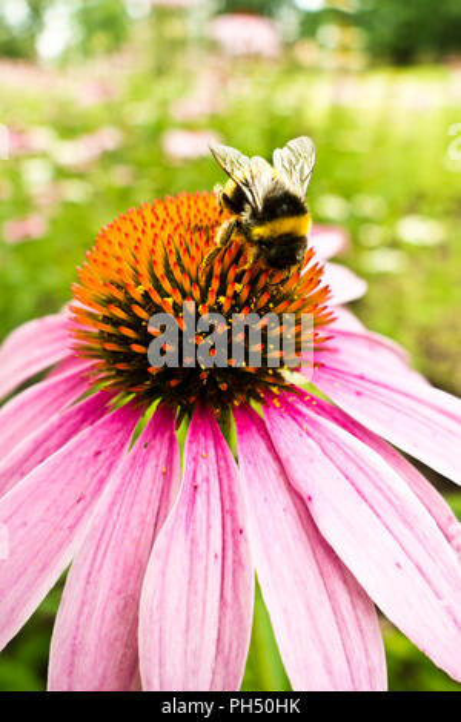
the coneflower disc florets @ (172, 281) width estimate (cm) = 3.5
